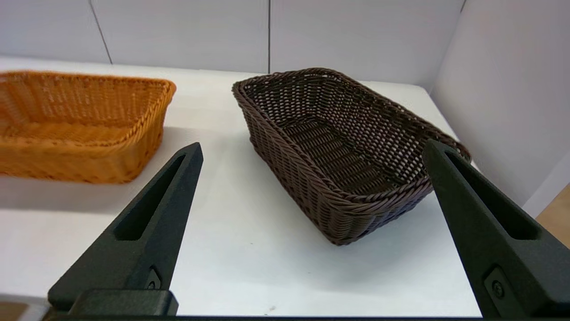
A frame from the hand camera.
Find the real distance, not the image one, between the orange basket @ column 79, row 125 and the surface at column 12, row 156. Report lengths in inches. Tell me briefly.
About 6.0 in apart.

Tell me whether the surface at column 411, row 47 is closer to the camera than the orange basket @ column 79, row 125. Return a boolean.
False

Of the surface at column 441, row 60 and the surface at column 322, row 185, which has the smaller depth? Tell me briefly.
The surface at column 322, row 185, I think.

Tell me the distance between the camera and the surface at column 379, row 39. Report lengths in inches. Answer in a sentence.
It's roughly 24.2 in from the lens.

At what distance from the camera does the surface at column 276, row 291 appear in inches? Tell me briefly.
Roughly 11.1 in.

